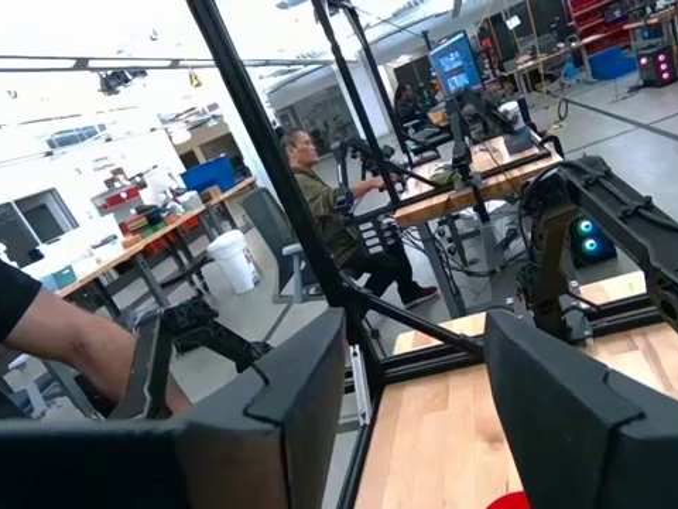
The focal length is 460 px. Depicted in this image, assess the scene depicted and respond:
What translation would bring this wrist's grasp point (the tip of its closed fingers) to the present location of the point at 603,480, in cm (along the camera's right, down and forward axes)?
(1.6, 1.2, -5.0)

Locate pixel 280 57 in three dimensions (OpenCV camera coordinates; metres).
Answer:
(-0.681, -2.332, 5.470)

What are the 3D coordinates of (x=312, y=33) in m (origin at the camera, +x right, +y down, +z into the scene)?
(-0.300, -2.636, 5.475)

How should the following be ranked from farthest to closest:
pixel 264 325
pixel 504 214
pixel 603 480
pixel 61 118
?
pixel 61 118 → pixel 264 325 → pixel 504 214 → pixel 603 480

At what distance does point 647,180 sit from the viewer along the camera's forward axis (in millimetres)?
3361

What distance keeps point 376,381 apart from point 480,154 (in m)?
1.728

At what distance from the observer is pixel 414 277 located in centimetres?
302.7

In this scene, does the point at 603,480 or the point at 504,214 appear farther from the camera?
the point at 504,214

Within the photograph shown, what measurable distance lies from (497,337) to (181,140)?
6.095m

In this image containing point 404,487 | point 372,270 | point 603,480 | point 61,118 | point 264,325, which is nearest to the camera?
point 603,480

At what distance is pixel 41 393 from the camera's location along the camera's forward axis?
307.3cm

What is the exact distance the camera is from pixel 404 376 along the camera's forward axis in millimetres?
920

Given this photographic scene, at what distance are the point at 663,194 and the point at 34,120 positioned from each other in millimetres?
5737

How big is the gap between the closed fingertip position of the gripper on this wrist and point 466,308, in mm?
2553

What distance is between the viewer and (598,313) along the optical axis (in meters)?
0.806

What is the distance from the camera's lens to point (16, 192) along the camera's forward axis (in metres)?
4.741

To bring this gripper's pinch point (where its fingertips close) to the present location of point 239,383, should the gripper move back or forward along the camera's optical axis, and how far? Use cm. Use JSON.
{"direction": "back", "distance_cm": 3.7}

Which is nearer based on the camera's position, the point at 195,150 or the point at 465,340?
the point at 465,340

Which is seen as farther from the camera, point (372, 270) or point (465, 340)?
point (372, 270)

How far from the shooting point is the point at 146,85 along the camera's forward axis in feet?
18.296

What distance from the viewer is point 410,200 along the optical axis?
2222 mm

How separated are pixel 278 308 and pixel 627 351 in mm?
3502

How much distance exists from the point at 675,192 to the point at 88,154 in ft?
18.414

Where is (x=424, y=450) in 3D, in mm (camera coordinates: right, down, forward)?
(138, 313, 722)

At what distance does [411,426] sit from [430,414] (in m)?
0.038

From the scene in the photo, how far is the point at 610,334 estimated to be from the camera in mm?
769

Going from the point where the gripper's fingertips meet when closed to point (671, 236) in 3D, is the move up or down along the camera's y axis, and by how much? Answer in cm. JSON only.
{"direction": "up", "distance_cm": 3.4}
